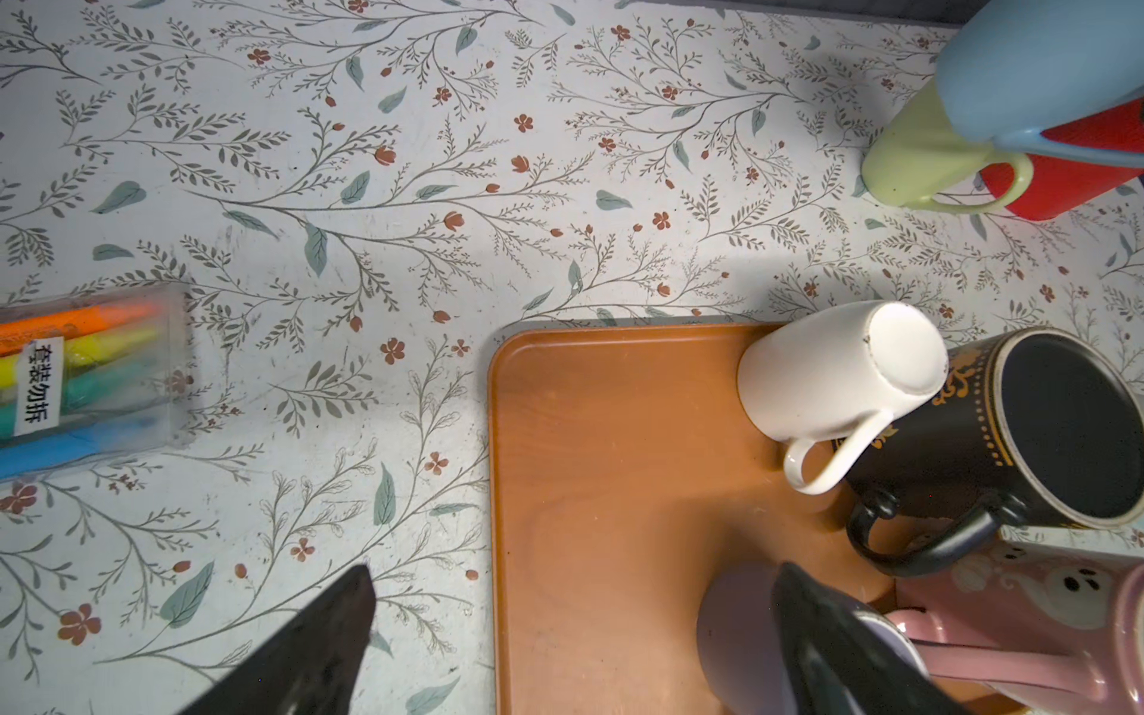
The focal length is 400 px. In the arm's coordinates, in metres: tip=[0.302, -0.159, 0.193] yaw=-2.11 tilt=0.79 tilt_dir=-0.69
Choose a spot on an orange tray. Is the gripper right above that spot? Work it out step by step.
Orange tray: pixel (641, 493)
Going straight down, the gripper lands at: (528, 532)
Offset right in the image: about 0.078 m
Offset up in the image: about 0.022 m
Image right, in the arm's axes = (cos(yaw), sin(yaw)) = (cos(-2.11), sin(-2.11)) = (-0.513, -0.858)
Image up, in the arm's axes = (-sin(yaw), cos(yaw)) = (0.858, -0.513)
Move = offset right * image right + offset up * image up = 0.078 * (-0.513, -0.858) + 0.022 * (0.858, -0.513) = (-0.021, -0.078) m
Goal = tip + move = (0.302, -0.159) + (-0.021, -0.078) = (0.281, -0.237) m
Length of the move = sqrt((-0.021)^2 + (-0.078)^2) = 0.081 m
Lined up (within 0.02 m)? 0.081 >= 0.02, so no
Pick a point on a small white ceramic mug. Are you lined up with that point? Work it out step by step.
Small white ceramic mug: pixel (848, 368)
Going straight down, the gripper lands at: (528, 532)
Offset right in the image: about 0.173 m
Offset up in the image: about 0.083 m
Image right, in the arm's axes = (cos(yaw), sin(yaw)) = (cos(-2.11), sin(-2.11)) = (-0.513, -0.858)
Image up, in the arm's axes = (-sin(yaw), cos(yaw)) = (0.858, -0.513)
Move = offset right * image right + offset up * image up = 0.173 * (-0.513, -0.858) + 0.083 * (0.858, -0.513) = (-0.018, -0.191) m
Goal = tip + move = (0.302, -0.159) + (-0.018, -0.191) = (0.284, -0.350) m
Length of the move = sqrt((-0.018)^2 + (-0.191)^2) = 0.192 m
Lined up (within 0.02 m)? 0.192 >= 0.02, so no
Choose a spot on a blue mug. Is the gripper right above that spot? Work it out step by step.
Blue mug: pixel (1043, 63)
Going straight down, the gripper lands at: (528, 532)
Offset right in the image: about 0.284 m
Offset up in the image: about 0.241 m
Image right, in the arm's axes = (cos(yaw), sin(yaw)) = (cos(-2.11), sin(-2.11)) = (-0.513, -0.858)
Image up, in the arm's axes = (-sin(yaw), cos(yaw)) = (0.858, -0.513)
Move = offset right * image right + offset up * image up = 0.284 * (-0.513, -0.858) + 0.241 * (0.858, -0.513) = (0.061, -0.367) m
Goal = tip + move = (0.302, -0.159) + (0.061, -0.367) = (0.363, -0.526) m
Length of the move = sqrt(0.061^2 + (-0.367)^2) = 0.372 m
Lined up (within 0.02 m)? 0.372 >= 0.02, so no
